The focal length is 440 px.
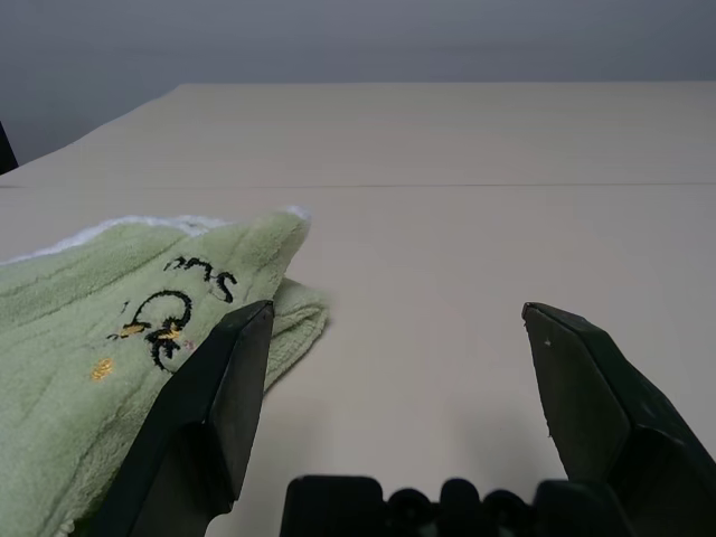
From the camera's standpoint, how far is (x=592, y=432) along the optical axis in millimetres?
86

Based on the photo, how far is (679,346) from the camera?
0.210 meters

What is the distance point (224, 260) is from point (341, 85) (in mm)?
741

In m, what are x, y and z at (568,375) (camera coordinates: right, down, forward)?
(0.046, 0.022, 0.097)

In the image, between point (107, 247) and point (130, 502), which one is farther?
point (107, 247)

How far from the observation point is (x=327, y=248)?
0.291m

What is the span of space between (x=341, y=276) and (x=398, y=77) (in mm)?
688

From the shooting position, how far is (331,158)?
45.4cm

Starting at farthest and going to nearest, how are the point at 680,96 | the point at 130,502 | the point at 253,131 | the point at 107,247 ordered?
the point at 680,96, the point at 253,131, the point at 107,247, the point at 130,502

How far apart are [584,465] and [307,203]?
298 millimetres

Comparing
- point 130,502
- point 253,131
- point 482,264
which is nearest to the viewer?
point 130,502

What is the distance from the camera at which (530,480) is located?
0.496 ft

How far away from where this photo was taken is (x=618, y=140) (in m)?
0.512

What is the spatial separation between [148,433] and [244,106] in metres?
0.678

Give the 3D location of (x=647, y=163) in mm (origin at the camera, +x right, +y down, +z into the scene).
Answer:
(293, -115, 444)

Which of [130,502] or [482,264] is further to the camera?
[482,264]

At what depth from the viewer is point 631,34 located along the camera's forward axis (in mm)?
772

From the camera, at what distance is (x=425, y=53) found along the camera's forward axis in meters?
0.805

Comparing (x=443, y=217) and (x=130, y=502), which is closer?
(x=130, y=502)

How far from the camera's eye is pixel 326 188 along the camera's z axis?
15.04 inches

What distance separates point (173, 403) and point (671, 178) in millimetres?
476

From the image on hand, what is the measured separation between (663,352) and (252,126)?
510 millimetres

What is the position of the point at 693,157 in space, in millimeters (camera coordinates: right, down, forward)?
(353, -127, 462)
